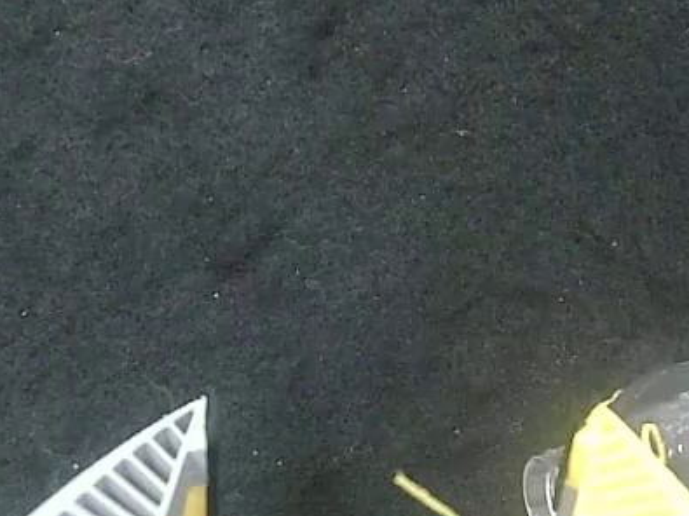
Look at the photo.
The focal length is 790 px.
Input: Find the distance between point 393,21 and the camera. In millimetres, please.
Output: Estimated at 205 mm.
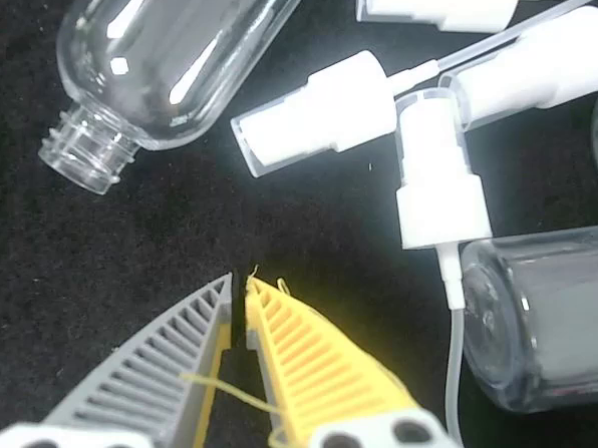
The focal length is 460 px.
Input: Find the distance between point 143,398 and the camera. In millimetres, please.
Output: Estimated at 88 mm.
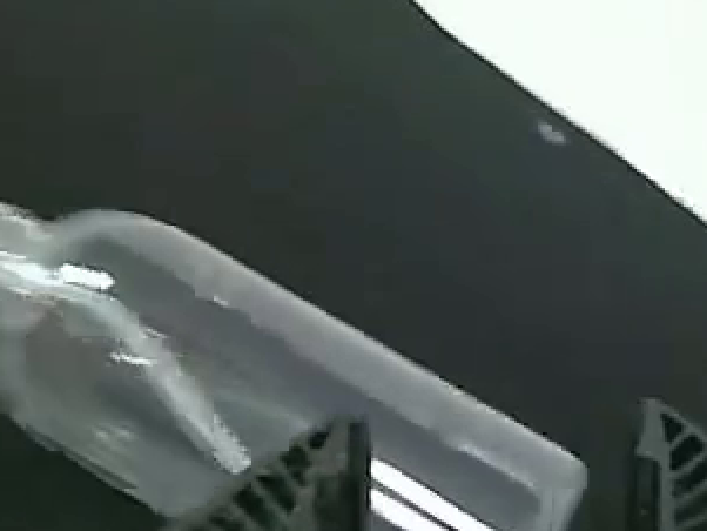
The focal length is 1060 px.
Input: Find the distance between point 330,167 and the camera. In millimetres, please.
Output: Estimated at 314 mm.
